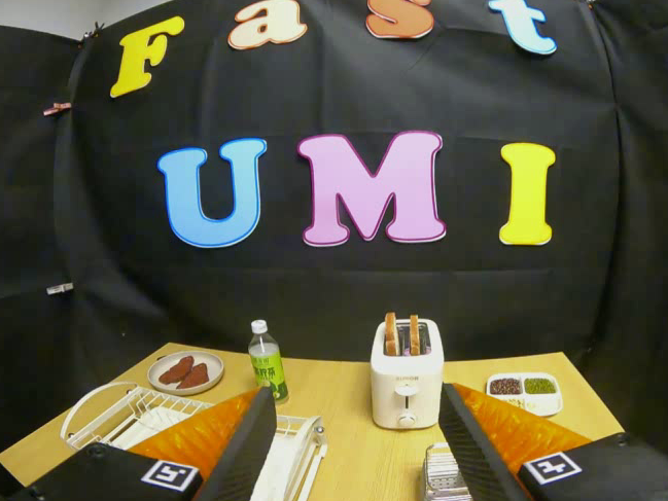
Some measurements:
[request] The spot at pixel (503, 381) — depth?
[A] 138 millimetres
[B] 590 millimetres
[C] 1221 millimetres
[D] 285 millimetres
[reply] B
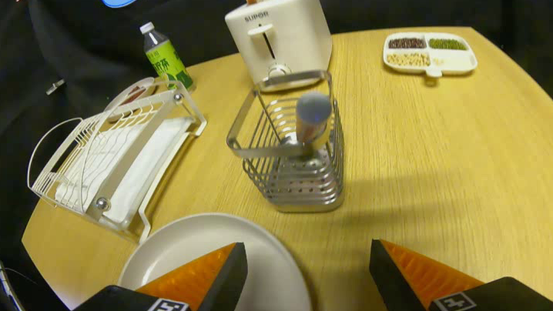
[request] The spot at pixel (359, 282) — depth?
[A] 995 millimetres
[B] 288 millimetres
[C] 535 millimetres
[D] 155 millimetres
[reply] D
